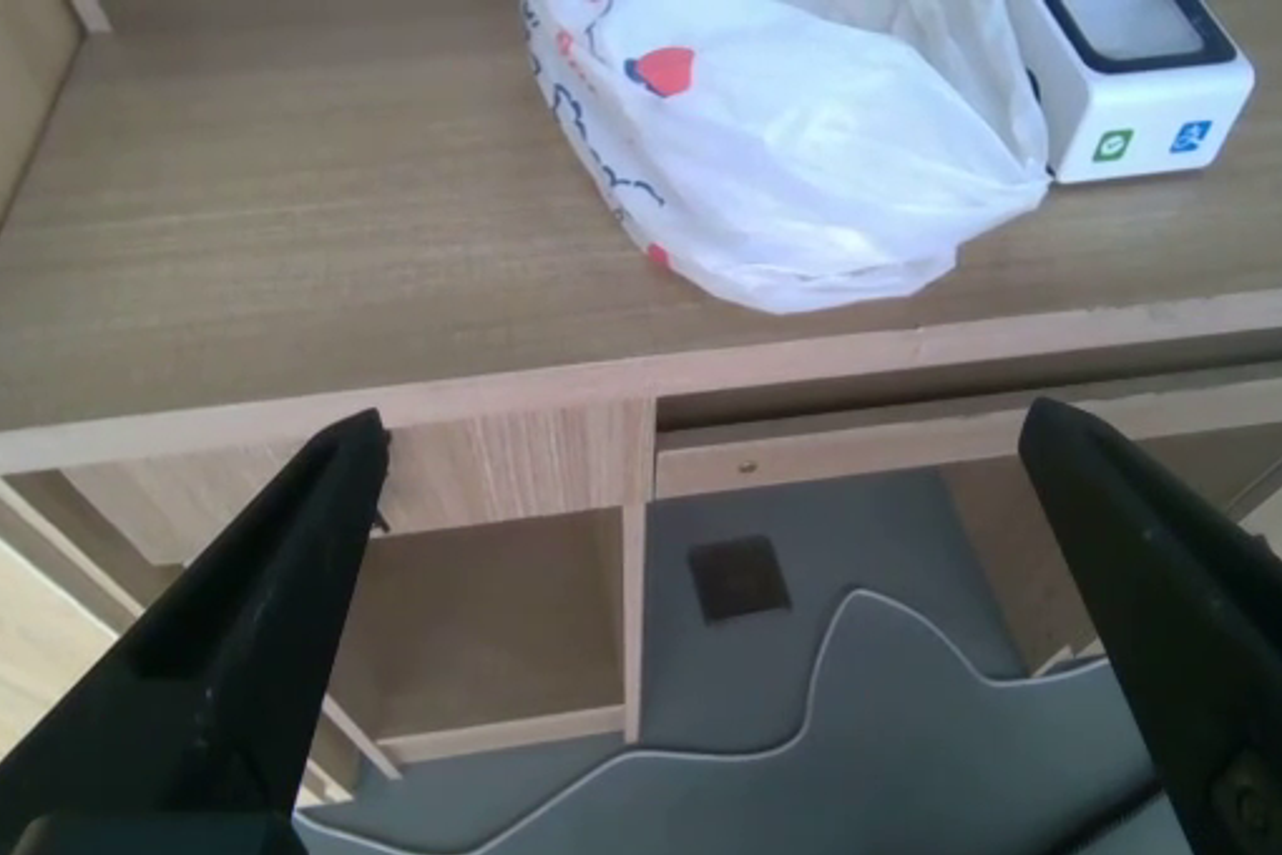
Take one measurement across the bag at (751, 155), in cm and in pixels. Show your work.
True size ≈ 22.1 cm
Edge pixels: (581, 155), (1046, 155)
Size in the image = 1046 - 581 = 465 px
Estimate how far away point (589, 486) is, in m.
0.47
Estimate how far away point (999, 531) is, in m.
1.00
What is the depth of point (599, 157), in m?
0.39
